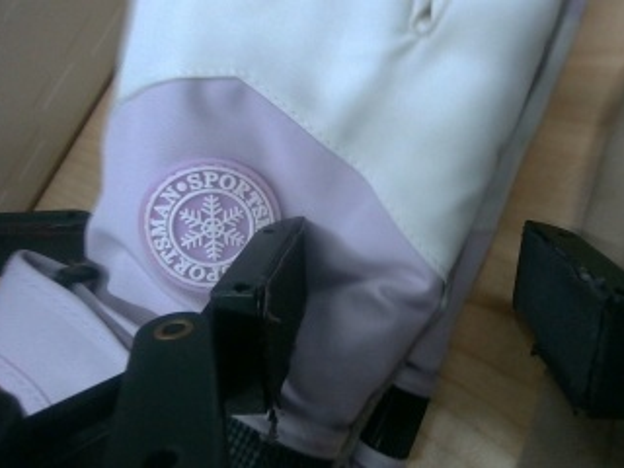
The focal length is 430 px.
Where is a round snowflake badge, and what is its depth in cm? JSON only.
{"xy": [211, 205], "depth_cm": 9.8}
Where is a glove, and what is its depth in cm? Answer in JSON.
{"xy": [322, 112], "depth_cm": 9.5}
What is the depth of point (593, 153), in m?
0.116
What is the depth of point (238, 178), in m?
0.097
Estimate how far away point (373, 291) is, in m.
0.091
